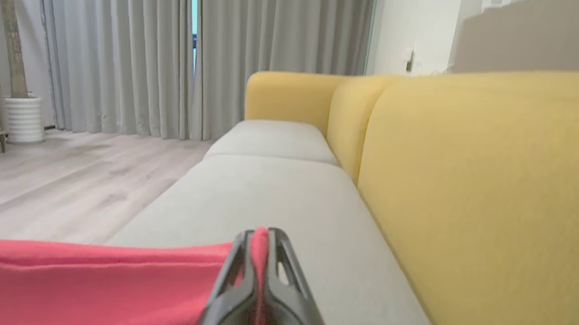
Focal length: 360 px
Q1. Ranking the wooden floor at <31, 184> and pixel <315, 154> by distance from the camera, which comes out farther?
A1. the wooden floor at <31, 184>

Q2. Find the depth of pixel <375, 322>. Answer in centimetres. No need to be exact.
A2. 44 cm

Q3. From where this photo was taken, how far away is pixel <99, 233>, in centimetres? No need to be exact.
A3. 136 cm

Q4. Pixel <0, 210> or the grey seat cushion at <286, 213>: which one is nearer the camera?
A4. the grey seat cushion at <286, 213>

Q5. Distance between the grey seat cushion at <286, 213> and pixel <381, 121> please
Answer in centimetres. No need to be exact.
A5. 51 cm

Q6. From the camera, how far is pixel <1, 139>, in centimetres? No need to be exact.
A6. 245 cm

